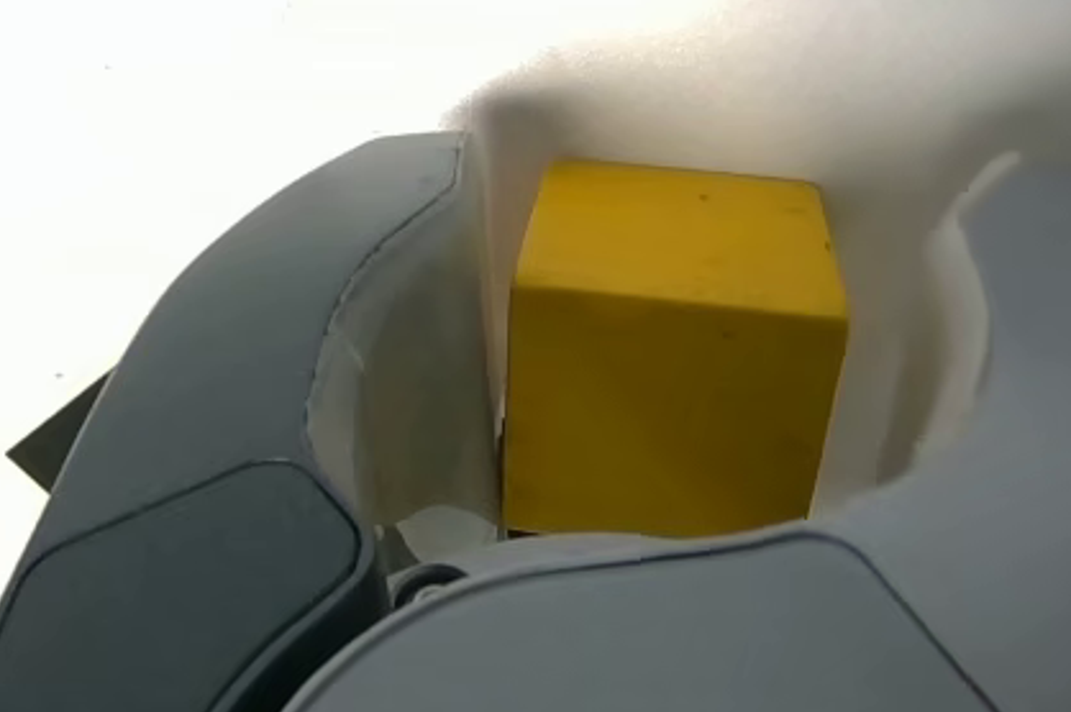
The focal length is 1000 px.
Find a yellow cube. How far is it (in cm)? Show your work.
Pixel: (677, 298)
Opposite edges: (511, 345), (842, 358)
Size in the image = √((842 − 511)² + (358 − 345)²) = 331 px
Actual size ≈ 3.8 cm
Depth = focal length × actual size / size in the image = 1000 × 3.8 / 331 = 11.5 cm
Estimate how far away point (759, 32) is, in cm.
14.2
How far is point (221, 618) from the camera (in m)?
0.065
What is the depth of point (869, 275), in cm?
15.6
